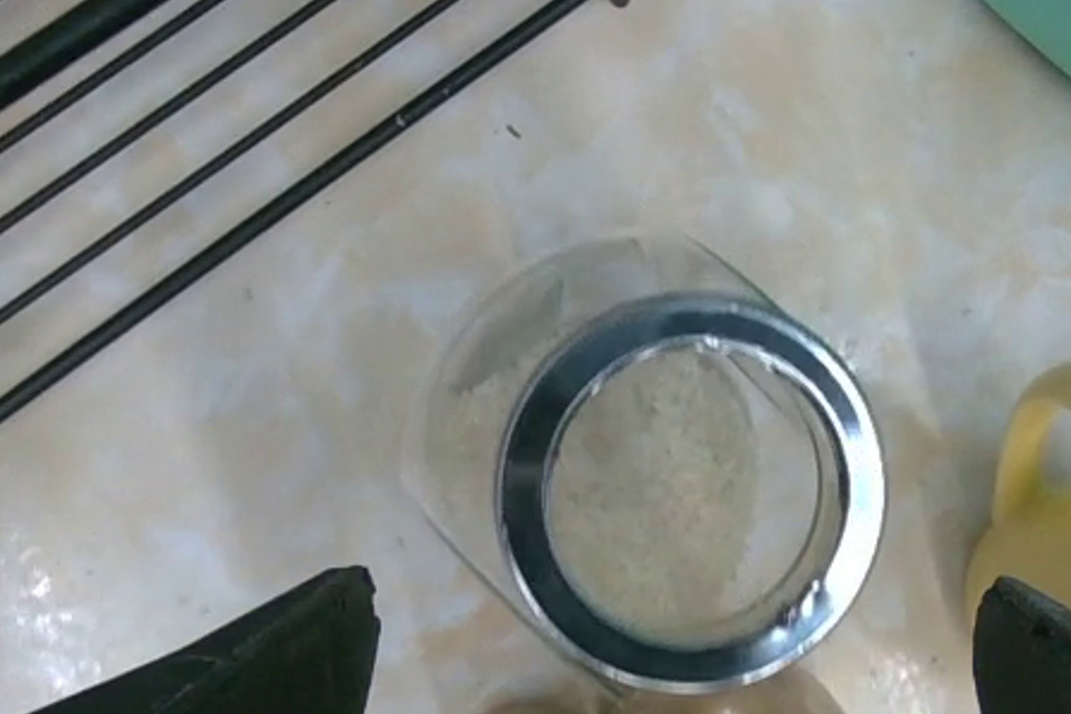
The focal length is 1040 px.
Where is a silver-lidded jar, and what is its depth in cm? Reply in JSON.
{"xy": [628, 339], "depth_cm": 17.2}
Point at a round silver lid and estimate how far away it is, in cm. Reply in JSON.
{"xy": [712, 324], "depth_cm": 17.4}
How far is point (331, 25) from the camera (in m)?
0.256
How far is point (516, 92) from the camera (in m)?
0.267
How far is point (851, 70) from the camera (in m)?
0.282
